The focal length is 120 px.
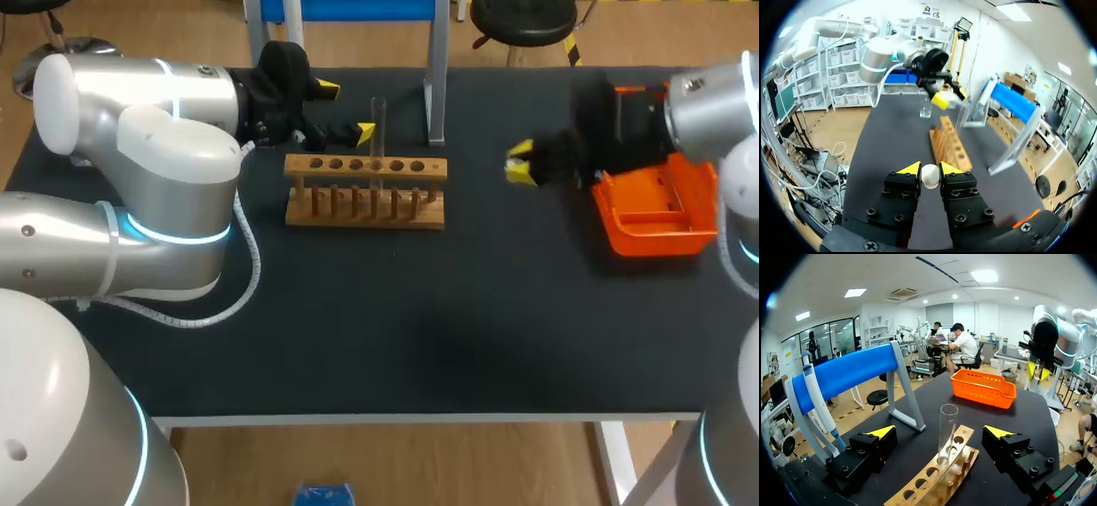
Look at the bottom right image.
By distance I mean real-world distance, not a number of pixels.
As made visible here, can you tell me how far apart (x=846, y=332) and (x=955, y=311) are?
527.3 centimetres

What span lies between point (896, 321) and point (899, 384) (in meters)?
3.698

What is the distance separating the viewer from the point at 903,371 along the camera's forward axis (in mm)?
307

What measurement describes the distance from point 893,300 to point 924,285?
6.028ft

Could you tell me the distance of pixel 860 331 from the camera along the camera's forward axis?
384.9 cm

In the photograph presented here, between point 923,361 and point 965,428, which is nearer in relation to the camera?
point 965,428

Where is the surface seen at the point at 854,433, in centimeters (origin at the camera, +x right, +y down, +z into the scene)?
(-27.6, 18.9, 33.8)

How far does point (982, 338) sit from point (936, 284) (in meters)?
2.310

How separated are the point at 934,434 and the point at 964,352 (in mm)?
2087

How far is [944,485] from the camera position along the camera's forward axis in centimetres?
17.6

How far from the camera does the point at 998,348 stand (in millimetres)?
3575

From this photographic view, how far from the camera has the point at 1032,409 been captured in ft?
1.206

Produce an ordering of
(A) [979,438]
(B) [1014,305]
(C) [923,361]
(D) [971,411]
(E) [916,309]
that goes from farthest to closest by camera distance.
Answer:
(E) [916,309]
(B) [1014,305]
(C) [923,361]
(D) [971,411]
(A) [979,438]

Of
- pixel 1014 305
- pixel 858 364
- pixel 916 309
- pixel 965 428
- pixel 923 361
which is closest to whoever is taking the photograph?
pixel 858 364

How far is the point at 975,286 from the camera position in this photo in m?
2.584

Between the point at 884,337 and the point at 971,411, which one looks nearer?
the point at 971,411

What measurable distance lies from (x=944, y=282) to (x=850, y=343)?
15.547 feet

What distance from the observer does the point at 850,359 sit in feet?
0.680

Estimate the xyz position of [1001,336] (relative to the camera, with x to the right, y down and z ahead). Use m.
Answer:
(2.988, -1.861, 4.071)

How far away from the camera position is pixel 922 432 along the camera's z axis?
352 millimetres

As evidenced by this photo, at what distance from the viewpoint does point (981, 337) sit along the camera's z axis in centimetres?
346.4

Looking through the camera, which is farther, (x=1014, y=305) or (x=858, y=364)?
(x=1014, y=305)

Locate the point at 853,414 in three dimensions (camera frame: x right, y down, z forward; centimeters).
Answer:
(-124.4, 54.0, 158.9)
